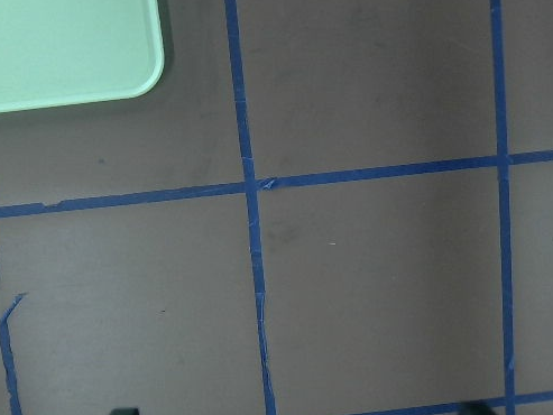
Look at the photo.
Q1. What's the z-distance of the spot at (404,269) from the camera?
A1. 50.4 cm

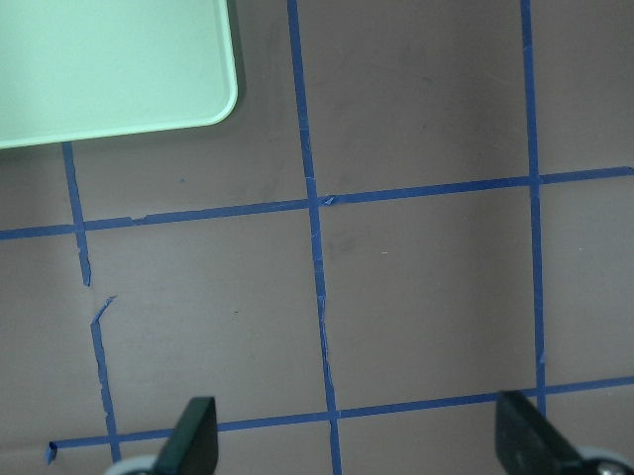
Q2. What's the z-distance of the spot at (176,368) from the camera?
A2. 50.5 cm

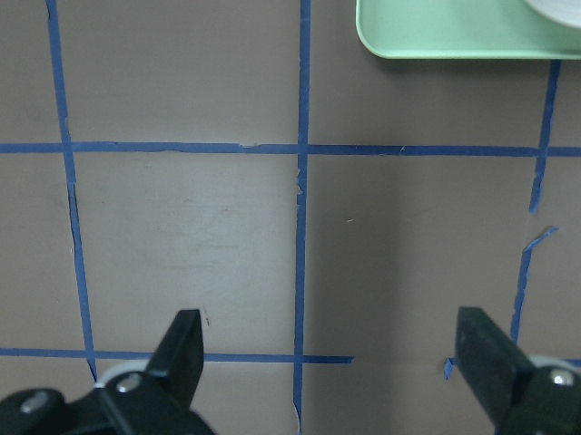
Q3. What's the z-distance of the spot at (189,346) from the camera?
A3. 12.8 cm

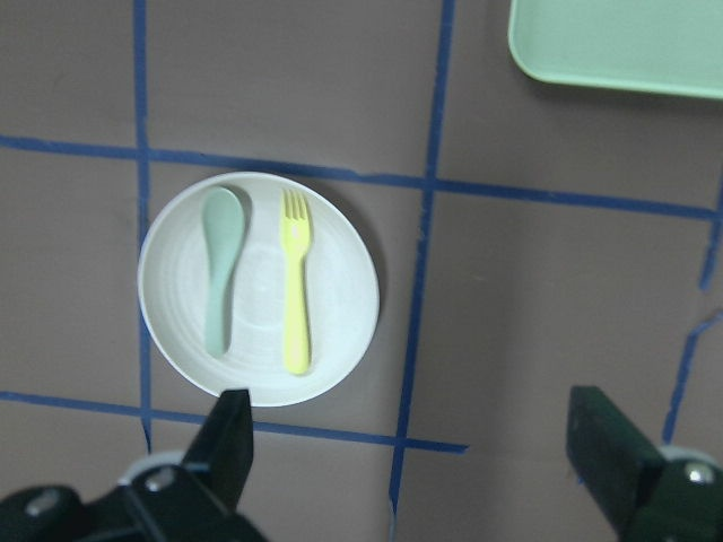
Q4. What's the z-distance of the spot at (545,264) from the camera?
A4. 44.6 cm

